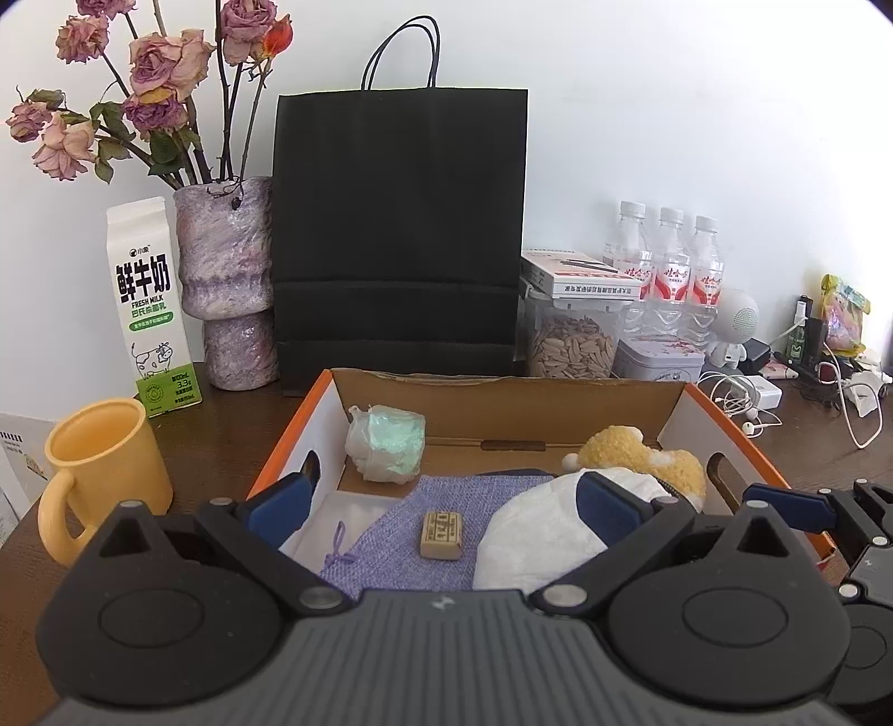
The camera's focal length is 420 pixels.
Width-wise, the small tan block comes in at 2.3 centimetres.
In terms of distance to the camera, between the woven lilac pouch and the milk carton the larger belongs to the milk carton.
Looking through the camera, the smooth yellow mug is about 20.4 centimetres away.
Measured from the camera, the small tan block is 21.7 centimetres away.
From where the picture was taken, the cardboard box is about 35.1 centimetres away.
